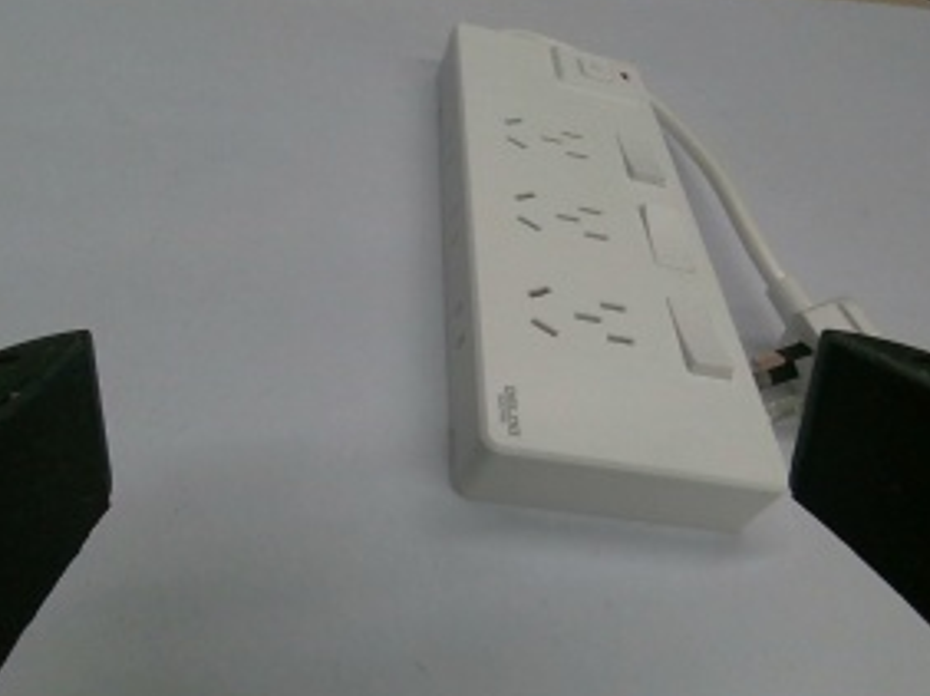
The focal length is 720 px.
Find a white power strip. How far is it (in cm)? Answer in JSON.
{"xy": [608, 417], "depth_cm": 18.7}
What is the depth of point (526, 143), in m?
0.260
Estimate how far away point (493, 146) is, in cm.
25.3
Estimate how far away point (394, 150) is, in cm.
27.8
